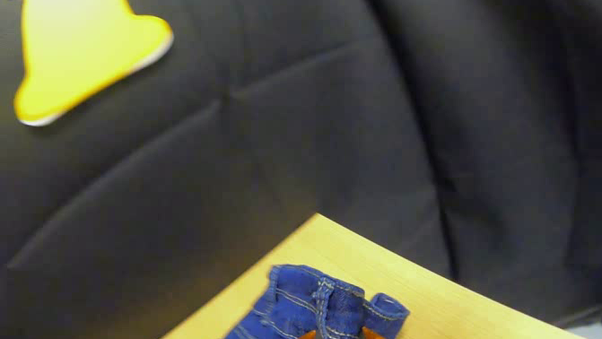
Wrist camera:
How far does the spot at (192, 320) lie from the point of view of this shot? approximately 30.5 centimetres
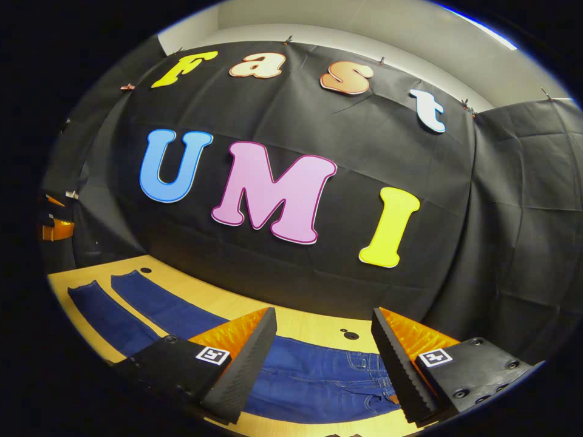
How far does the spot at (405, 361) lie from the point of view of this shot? approximately 5.4 centimetres
